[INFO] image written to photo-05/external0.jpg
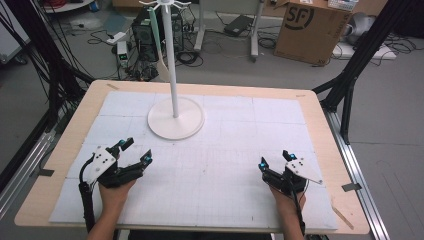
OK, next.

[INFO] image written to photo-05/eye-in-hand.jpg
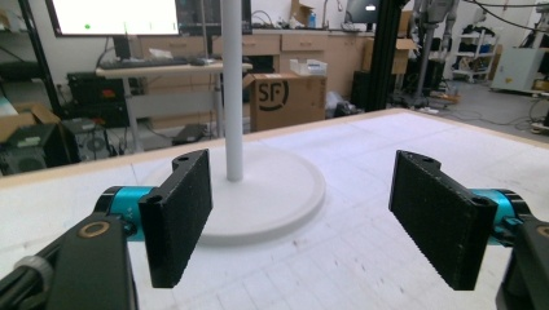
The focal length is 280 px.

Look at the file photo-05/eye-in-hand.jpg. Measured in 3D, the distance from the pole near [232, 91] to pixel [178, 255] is 23.6 cm.
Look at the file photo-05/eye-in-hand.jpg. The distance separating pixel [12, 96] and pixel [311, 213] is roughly 299.1 cm.
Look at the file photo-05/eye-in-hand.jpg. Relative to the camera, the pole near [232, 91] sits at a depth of 28.9 cm.
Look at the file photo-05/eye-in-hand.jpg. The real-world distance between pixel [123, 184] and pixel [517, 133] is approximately 324.9 cm.
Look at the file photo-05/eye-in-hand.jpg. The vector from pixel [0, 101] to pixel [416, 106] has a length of 379.6 cm.
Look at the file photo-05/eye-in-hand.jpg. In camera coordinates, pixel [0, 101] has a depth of 199.0 cm.
